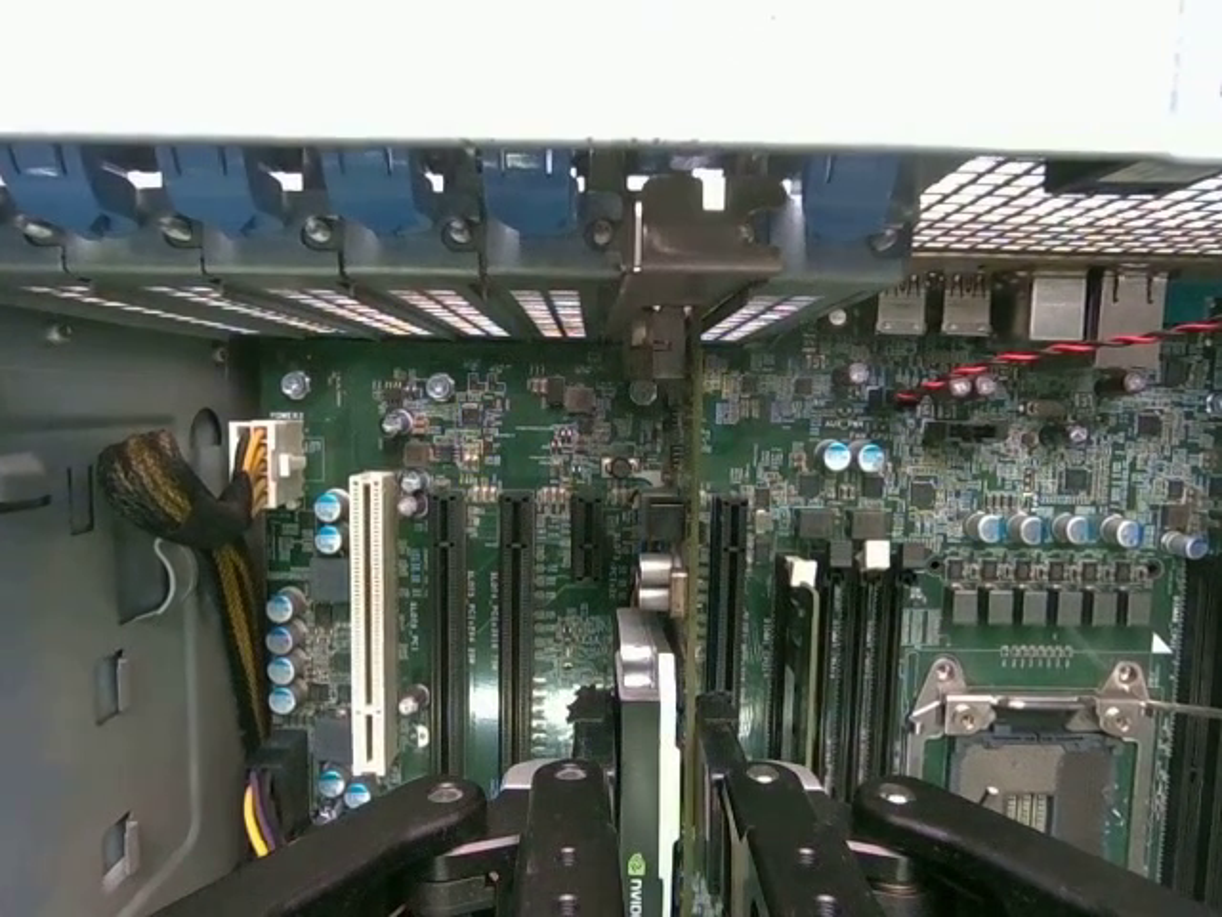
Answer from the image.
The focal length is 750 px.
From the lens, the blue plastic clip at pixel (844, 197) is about 4 inches away.
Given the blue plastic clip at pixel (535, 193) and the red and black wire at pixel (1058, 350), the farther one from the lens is the red and black wire.
